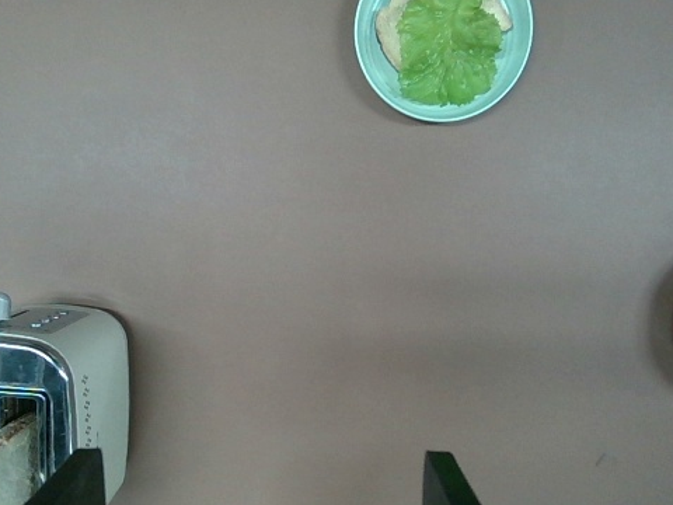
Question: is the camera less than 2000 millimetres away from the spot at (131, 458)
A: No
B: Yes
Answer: B

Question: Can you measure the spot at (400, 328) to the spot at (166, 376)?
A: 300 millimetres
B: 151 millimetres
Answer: A

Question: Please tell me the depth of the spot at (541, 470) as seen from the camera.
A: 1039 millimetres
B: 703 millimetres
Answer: B

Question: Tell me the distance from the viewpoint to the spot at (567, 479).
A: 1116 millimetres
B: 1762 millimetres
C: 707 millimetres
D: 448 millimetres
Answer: C

